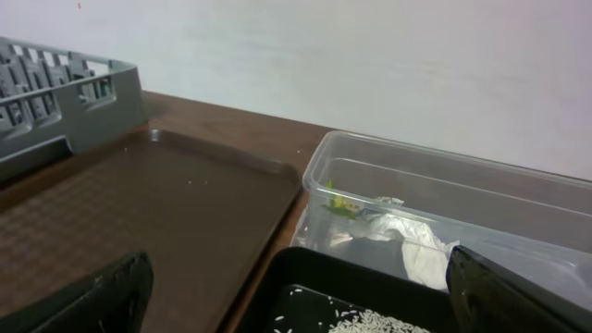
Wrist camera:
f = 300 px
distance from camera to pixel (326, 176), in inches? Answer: 12.5
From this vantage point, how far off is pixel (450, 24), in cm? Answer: 47.9
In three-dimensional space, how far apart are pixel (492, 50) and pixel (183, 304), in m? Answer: 0.561
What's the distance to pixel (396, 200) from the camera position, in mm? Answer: 366
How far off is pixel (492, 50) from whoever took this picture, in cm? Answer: 47.9
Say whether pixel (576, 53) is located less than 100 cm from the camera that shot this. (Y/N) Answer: Y
